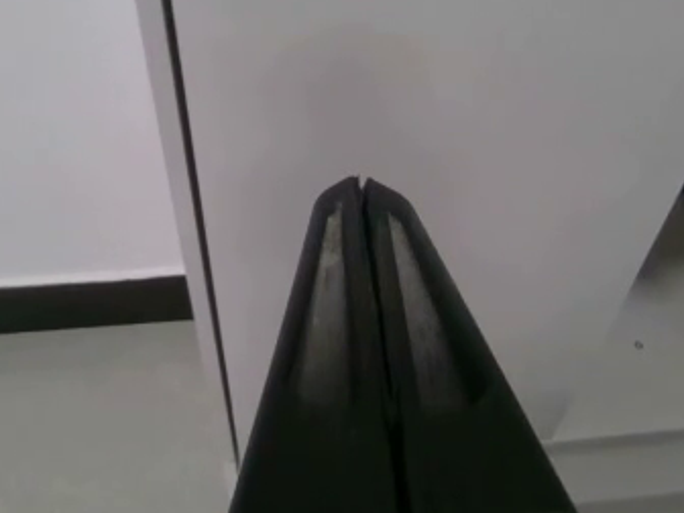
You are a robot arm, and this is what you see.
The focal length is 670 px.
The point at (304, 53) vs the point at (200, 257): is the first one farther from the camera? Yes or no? No.
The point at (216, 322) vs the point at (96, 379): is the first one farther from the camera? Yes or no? No.
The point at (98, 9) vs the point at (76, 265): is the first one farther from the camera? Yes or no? No.
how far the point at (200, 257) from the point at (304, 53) My estimate is 10.4 cm.
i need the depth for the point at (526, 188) About 29.8 cm from the camera.
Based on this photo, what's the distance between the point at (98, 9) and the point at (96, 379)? roughly 37.4 cm
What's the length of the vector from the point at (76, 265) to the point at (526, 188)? About 50.2 cm.
